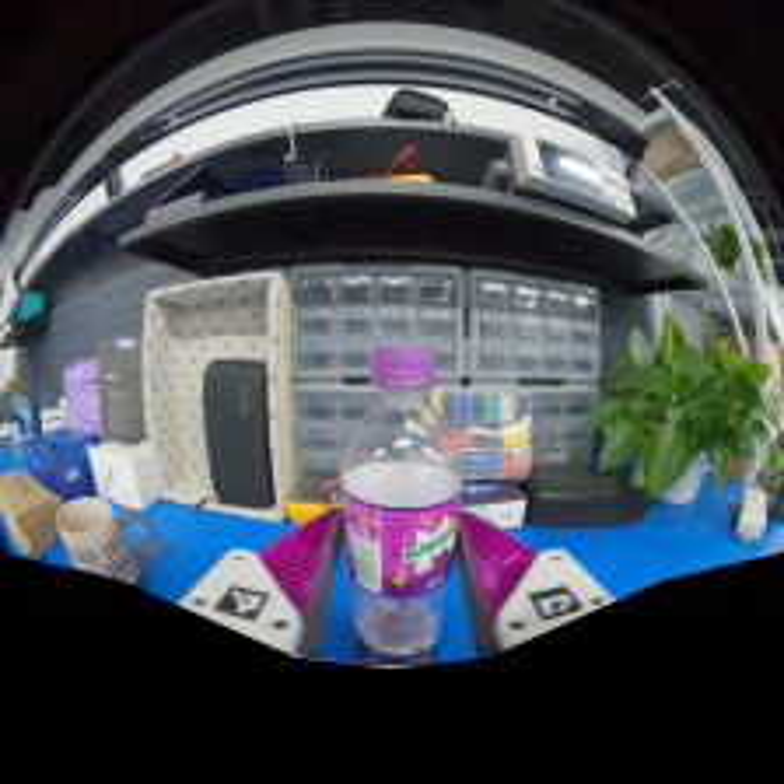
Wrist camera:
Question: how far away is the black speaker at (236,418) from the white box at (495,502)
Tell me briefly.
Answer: Roughly 362 millimeters in a straight line.

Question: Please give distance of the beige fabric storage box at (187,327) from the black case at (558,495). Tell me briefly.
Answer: About 629 millimeters apart.

